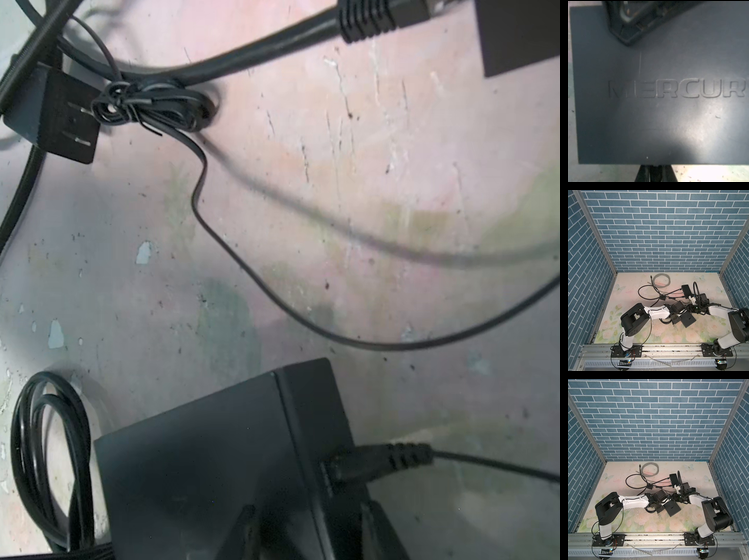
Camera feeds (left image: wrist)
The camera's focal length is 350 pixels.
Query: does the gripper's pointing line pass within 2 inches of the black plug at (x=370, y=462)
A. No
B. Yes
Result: B
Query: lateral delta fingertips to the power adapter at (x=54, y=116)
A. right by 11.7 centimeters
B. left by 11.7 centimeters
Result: B
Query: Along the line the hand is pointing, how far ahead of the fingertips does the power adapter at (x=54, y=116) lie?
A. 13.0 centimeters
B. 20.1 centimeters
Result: A
